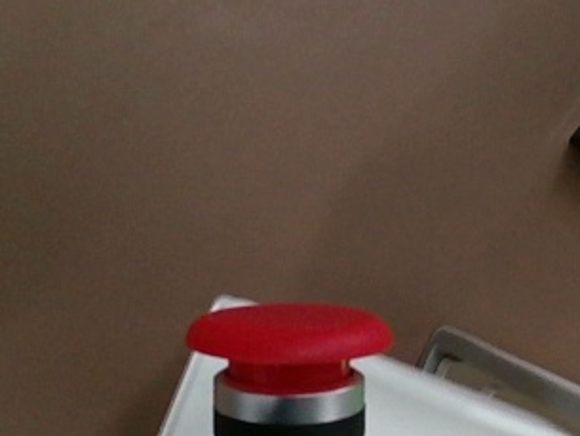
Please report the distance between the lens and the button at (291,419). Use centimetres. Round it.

12

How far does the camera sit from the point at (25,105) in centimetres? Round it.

40

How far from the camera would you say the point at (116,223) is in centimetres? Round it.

41

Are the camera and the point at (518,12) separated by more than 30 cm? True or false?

True.

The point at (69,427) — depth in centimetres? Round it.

41

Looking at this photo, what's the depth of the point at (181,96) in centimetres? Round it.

41

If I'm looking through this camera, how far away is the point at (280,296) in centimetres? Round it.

42

